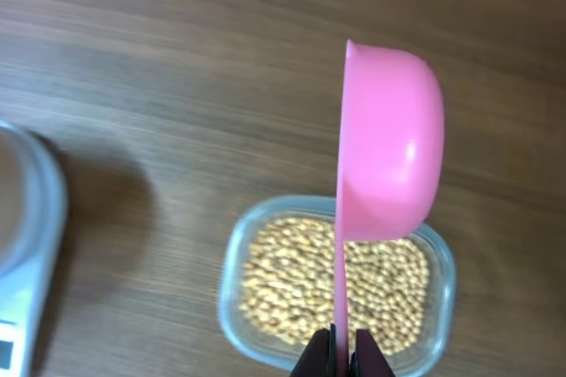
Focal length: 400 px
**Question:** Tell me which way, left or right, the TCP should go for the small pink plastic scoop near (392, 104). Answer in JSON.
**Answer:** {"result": "right"}

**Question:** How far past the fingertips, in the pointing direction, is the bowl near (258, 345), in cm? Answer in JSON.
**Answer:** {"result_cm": 13.7}

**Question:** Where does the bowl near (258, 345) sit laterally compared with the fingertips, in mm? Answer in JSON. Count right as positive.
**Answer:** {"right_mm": -60}

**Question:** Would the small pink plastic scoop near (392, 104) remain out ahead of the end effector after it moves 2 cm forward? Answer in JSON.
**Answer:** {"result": true}

